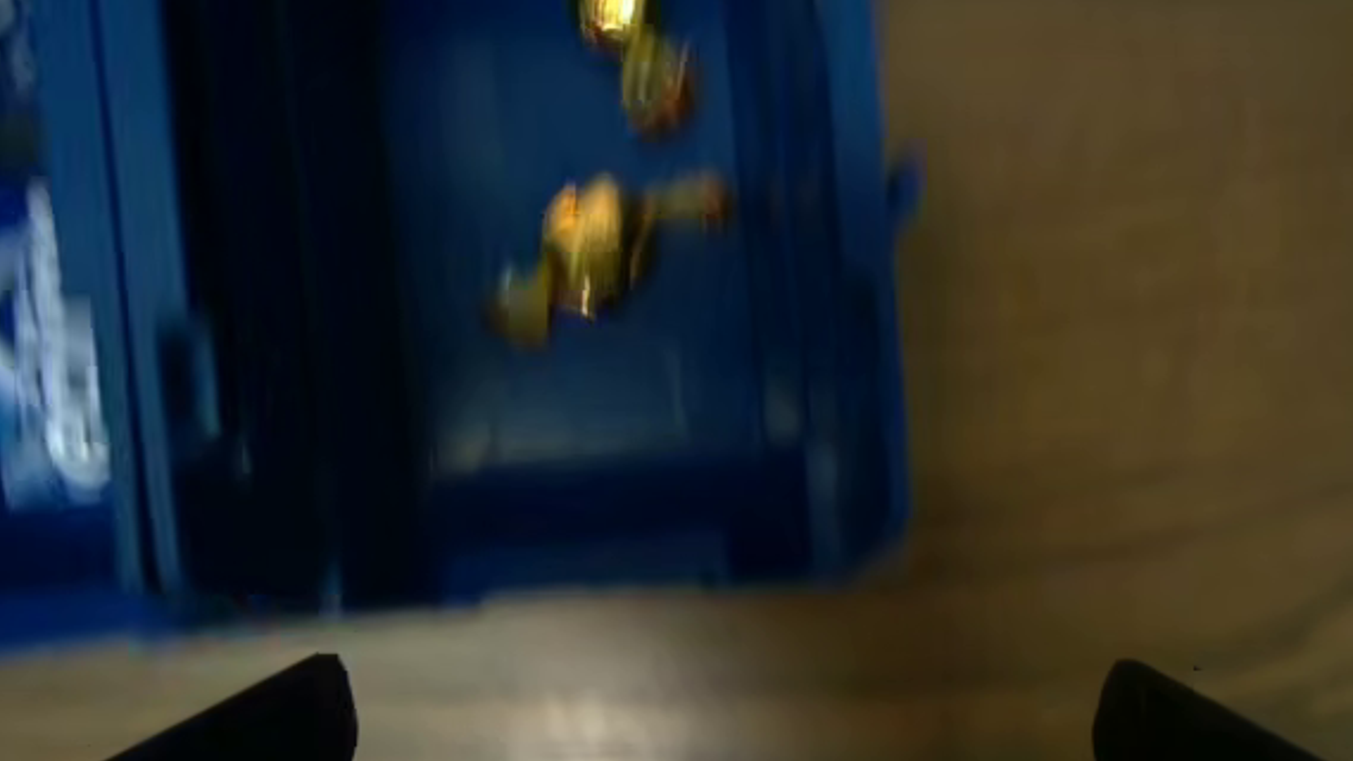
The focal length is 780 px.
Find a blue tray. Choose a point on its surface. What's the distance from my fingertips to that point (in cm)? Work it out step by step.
Where the fingertips would meet: at (735, 660), depth ≈ 9.9 cm
Blue tray: at (322, 139), depth ≈ 14.3 cm
Forward = object depth - fingertip depth = 14.3 - 9.9 = 4.4 cm
Right of the fingertips ≈ -7.6 cm
Down from the fingertips ≈ -8.3 cm
Straight-line distance = √(forward² + right² + down²) = √(4.4² + (-7.6)² + (-8.3)²) = 12.1 cm
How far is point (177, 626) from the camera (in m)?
0.145
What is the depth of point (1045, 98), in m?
0.201
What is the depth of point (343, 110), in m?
0.155
